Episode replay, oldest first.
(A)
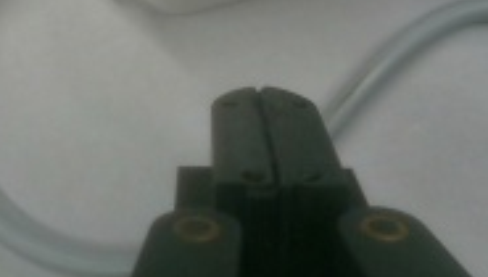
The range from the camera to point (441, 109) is 16.0 centimetres.
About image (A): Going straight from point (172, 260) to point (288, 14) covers 10.9 centimetres.
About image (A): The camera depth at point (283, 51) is 16.2 centimetres.
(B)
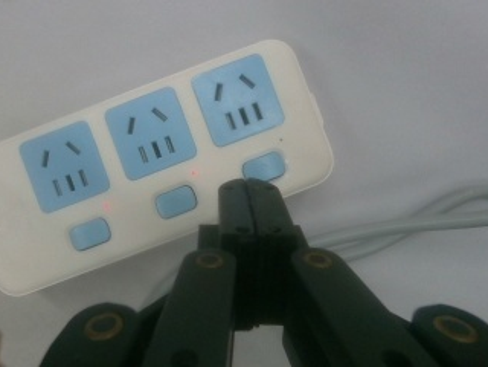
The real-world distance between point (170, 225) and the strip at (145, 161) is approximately 3.1 centimetres.
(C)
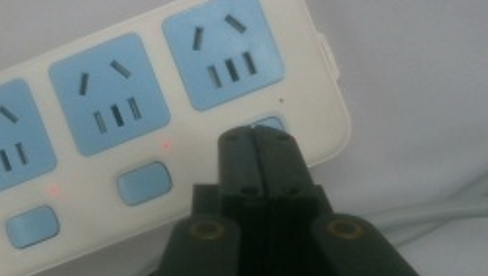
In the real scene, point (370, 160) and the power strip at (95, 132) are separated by 10.8 centimetres, point to point.
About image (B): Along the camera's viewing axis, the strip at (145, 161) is 14.5 centimetres out.
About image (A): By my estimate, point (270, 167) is 8.7 centimetres from the camera.
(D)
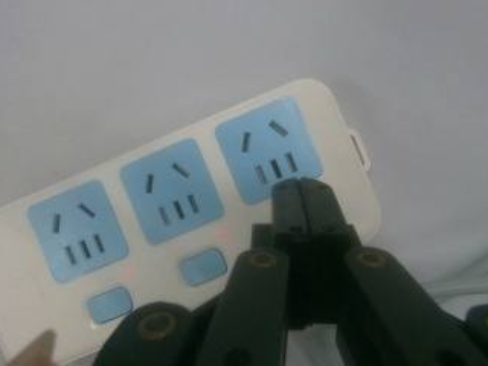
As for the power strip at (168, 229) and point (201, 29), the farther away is point (201, 29).
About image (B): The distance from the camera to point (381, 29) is 18.3 centimetres.
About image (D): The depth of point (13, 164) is 17.2 centimetres.
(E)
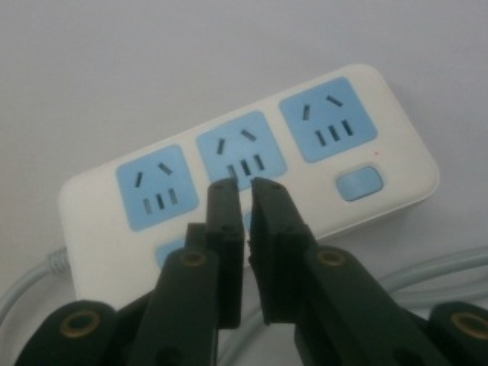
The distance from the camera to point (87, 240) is 14.8 centimetres.
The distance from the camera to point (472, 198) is 16.7 centimetres.
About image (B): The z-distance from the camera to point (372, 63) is 18.3 centimetres.
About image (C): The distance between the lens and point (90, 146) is 14.0 centimetres.
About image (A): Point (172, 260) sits 6.7 centimetres from the camera.
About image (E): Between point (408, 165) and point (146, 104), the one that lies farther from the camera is point (146, 104).
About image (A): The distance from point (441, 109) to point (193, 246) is 11.0 centimetres.
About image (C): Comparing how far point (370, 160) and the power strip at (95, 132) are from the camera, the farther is point (370, 160).
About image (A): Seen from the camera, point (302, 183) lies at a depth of 8.2 centimetres.
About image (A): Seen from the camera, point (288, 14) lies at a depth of 16.2 centimetres.
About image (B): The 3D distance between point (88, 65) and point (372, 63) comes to 15.2 centimetres.
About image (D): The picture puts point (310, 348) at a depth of 15.1 centimetres.
